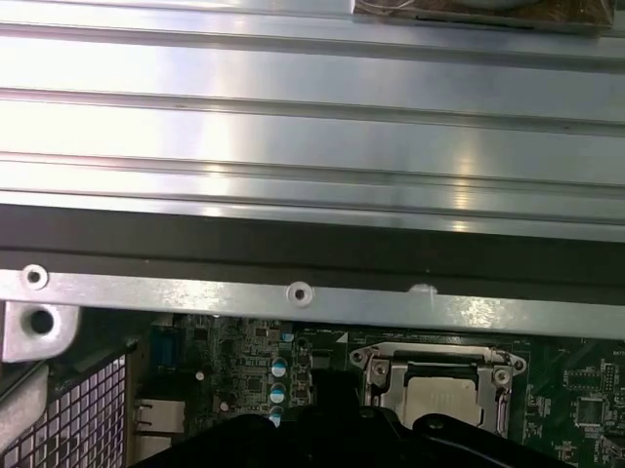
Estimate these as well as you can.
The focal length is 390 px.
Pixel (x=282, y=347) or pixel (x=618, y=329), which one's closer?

pixel (x=618, y=329)

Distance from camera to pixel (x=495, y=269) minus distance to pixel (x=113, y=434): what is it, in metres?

-0.108 metres

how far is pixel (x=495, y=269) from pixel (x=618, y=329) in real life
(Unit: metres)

0.028 metres

